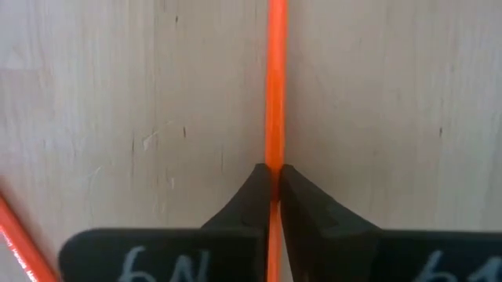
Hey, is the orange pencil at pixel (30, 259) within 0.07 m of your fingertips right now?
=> No.
